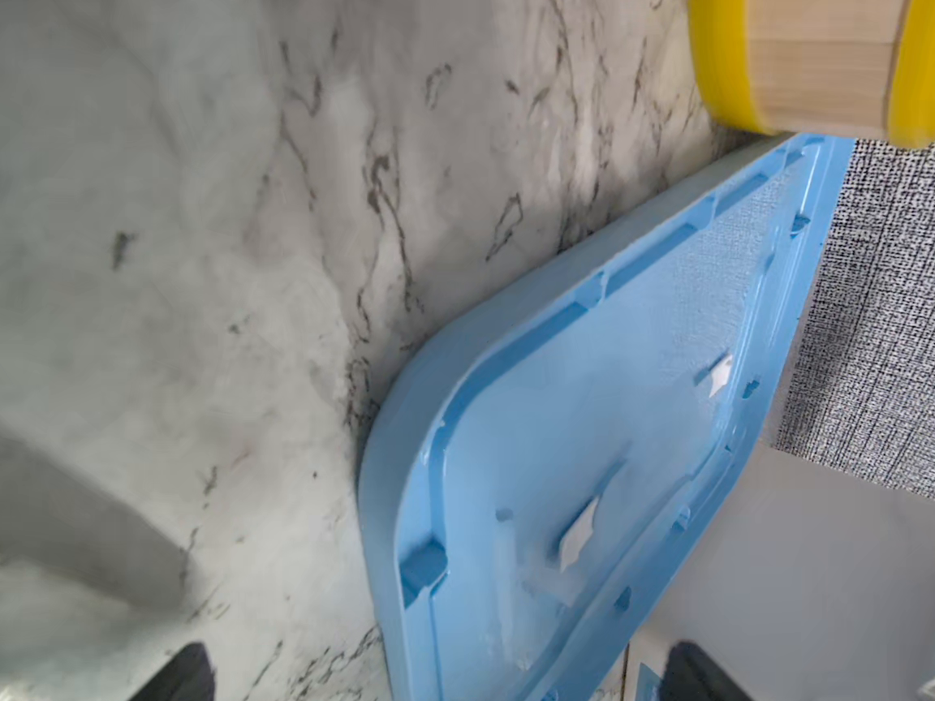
1. So how far away from us is the blue lid in this picture? [centimeters] Format: JSON
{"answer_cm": 18.6}
2. The blue lid, left or right of the fingertips, and how much? [centimeters] Format: JSON Use signs: + is right.
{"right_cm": 4.7}
